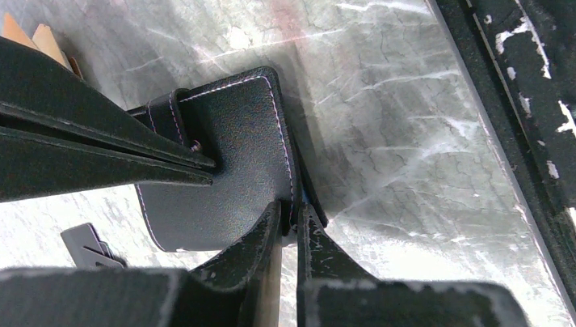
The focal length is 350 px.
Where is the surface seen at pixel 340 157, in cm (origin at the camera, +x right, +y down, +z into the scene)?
(2.2, -0.2, 14.2)

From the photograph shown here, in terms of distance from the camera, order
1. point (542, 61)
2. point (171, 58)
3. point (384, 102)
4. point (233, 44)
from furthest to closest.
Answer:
point (171, 58) → point (233, 44) → point (384, 102) → point (542, 61)

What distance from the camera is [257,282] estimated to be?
2.65 inches

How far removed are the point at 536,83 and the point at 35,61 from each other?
0.515ft

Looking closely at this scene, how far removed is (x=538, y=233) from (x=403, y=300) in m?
0.109

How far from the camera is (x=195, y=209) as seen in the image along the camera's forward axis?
176 millimetres

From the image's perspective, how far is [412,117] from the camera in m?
0.122

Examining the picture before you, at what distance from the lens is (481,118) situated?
0.110m

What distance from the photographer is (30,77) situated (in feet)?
0.382

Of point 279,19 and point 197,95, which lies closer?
point 279,19

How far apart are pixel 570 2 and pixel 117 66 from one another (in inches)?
7.97

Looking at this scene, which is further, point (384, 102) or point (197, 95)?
point (197, 95)

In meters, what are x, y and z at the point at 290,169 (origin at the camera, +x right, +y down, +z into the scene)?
(0.001, 0.003, 0.144)

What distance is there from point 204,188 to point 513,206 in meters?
0.129

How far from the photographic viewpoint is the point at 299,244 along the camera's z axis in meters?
0.098

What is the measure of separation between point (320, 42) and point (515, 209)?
0.091m

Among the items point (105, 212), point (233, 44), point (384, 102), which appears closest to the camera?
point (384, 102)

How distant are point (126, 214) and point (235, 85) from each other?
145 millimetres

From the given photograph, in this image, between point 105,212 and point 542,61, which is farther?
point 105,212

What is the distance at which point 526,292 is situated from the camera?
4.66 inches

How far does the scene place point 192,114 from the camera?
16.1 centimetres

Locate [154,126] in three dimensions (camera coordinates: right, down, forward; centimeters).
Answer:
(-6.3, -1.7, 16.9)

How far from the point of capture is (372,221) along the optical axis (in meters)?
0.143
